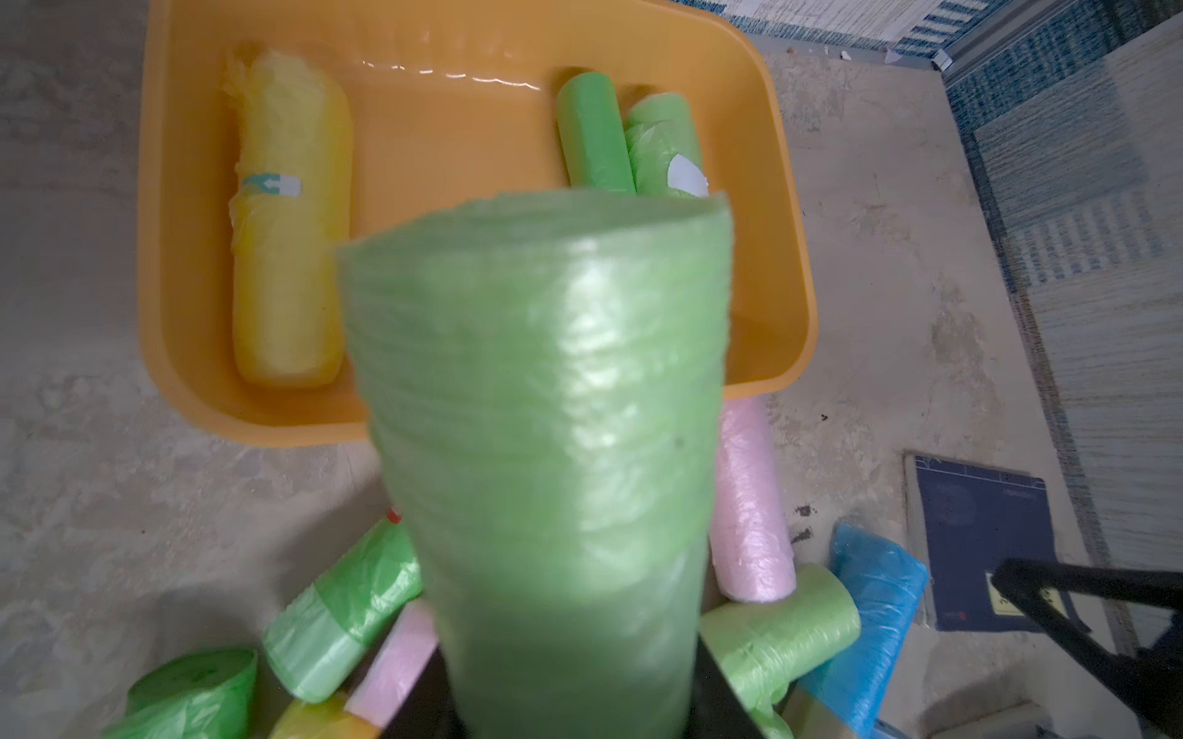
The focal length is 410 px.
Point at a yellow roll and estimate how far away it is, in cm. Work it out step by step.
Pixel: (289, 206)
Edges: (287, 54), (297, 387)
Span in the image = √((297 - 287)² + (387 - 54)²) = 333 px
Real span ≈ 15.7 cm
Distance from the camera = focal length × real span / span in the image = 410 × 15.7 / 333 = 19.3 cm
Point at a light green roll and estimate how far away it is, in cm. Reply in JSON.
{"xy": [770, 642], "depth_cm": 24.7}
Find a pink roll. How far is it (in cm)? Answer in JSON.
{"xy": [749, 529], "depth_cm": 26.2}
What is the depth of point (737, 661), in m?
0.24
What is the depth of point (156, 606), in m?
0.20
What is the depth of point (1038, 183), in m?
0.47
